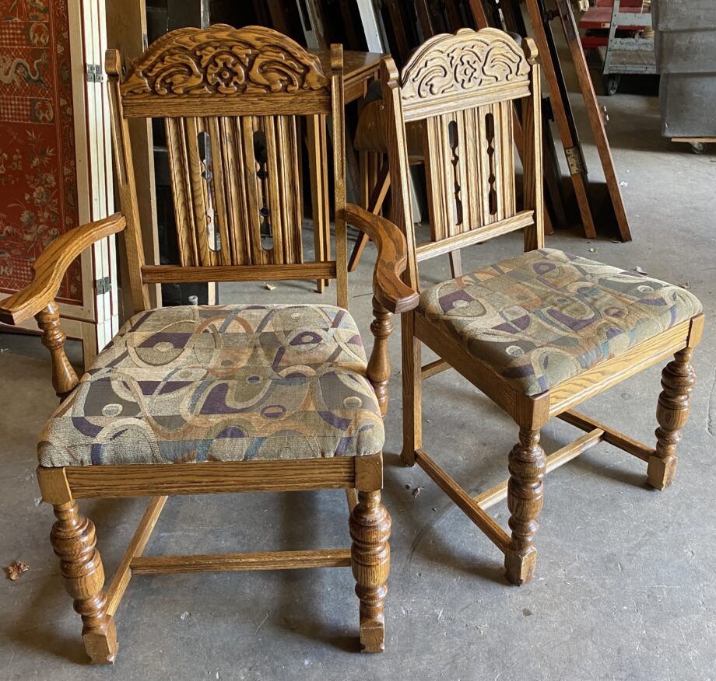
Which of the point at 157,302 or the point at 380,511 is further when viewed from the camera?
the point at 157,302

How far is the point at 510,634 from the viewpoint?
157 centimetres

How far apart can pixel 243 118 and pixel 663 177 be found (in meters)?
3.52

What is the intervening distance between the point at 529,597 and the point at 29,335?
6.84ft

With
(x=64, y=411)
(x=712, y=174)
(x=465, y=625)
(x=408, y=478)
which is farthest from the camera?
(x=712, y=174)

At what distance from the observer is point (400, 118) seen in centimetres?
166

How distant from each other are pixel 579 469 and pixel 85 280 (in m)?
1.65

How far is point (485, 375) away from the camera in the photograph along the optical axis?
62.3 inches

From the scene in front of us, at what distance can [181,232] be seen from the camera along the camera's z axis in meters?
1.74

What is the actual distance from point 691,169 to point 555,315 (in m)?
3.52

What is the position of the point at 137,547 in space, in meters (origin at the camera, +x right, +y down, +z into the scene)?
(-0.50, 0.47, 1.68)

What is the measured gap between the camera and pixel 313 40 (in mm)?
3604

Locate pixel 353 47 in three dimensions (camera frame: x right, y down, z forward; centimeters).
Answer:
(-2, -149, 378)

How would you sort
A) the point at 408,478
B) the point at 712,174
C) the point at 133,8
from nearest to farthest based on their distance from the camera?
1. the point at 408,478
2. the point at 133,8
3. the point at 712,174

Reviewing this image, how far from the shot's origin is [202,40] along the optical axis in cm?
161

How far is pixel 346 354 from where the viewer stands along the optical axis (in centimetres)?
154

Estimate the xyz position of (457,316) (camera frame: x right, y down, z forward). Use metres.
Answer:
(0.22, -0.05, 1.67)

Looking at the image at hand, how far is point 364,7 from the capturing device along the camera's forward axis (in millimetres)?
3461

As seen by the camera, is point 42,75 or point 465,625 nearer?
point 465,625

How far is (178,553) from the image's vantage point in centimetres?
180

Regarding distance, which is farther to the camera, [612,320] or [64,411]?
[612,320]

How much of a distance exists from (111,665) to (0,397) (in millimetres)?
1212

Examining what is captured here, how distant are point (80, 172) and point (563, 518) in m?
1.76
